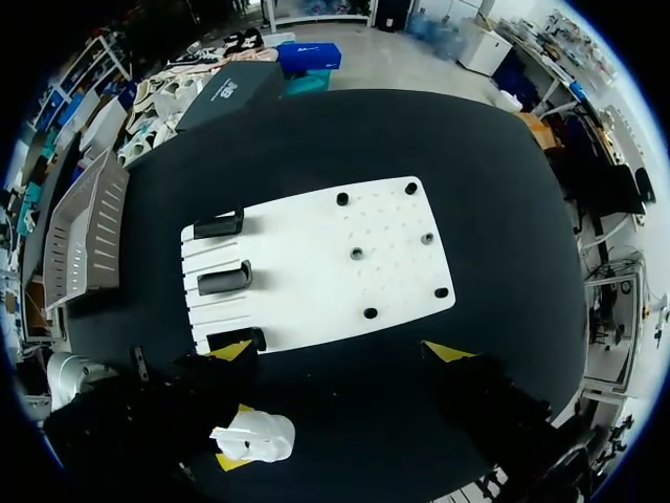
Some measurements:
<question>What's the depth to the board at [314, 263]?</question>
<answer>22.1 centimeters.</answer>
<question>Can you estimate how far the spot at [484, 336] is from the board at [314, 263]?</question>
<answer>22.6 centimeters.</answer>
<question>As seen in the photo, which lies farther from the camera: the spot at [285, 290] or the spot at [481, 178]?</question>
<answer>The spot at [481, 178].</answer>
<question>Along the viewing direction, how far away is the spot at [484, 336]?</question>
<answer>22.2 centimeters.</answer>
<question>I need the actual distance from the spot at [444, 197] to the spot at [353, 381], not the on-screen one.</question>
<answer>24.3 centimeters.</answer>
<question>Guess how far the spot at [208, 190] is from the lens.</question>
<answer>24.0 centimeters.</answer>
